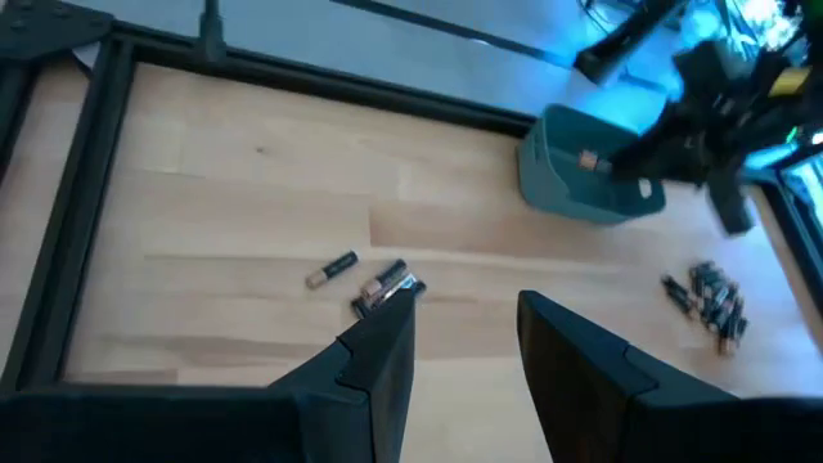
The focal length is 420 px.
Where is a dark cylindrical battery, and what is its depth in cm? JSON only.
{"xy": [343, 263], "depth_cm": 32.6}
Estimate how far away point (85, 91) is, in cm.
30.3
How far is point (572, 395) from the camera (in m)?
0.07
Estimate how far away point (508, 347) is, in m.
0.36
